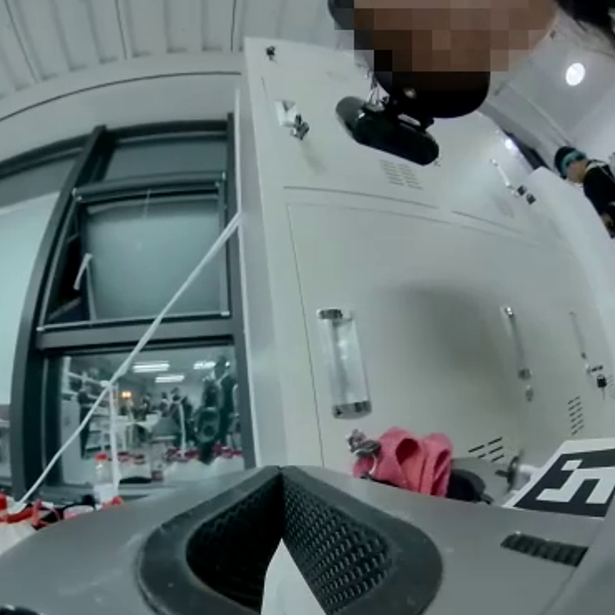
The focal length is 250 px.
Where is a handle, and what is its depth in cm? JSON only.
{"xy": [351, 399], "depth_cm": 22.3}
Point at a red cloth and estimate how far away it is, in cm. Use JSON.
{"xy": [409, 462], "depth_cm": 16.0}
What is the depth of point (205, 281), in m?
1.227
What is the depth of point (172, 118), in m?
1.336
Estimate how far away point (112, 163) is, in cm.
136.8
